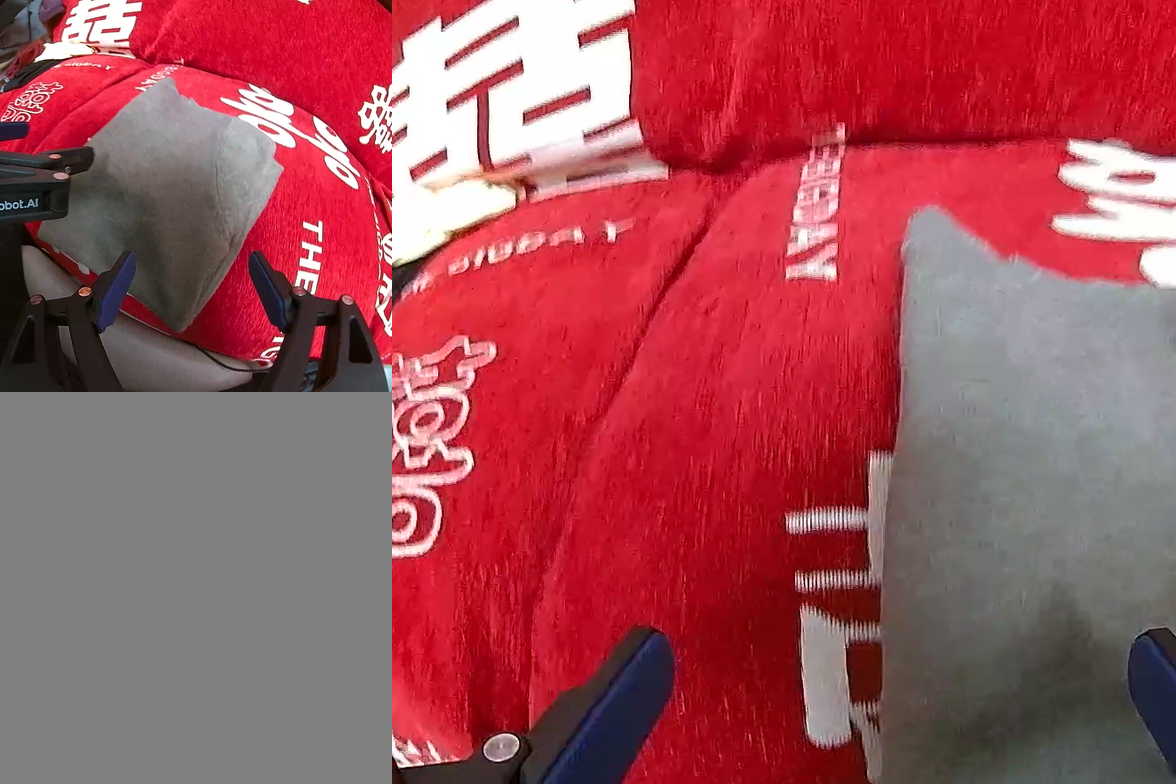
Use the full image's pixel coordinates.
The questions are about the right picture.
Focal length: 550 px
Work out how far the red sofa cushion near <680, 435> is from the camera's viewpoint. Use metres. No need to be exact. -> 0.28 m
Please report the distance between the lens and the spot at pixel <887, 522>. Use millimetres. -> 174 mm
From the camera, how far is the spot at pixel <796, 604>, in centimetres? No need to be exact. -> 21 cm
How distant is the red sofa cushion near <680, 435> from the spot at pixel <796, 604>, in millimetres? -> 111 mm
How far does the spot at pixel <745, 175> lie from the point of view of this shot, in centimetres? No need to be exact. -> 50 cm
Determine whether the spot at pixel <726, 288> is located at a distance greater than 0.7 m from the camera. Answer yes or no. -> no
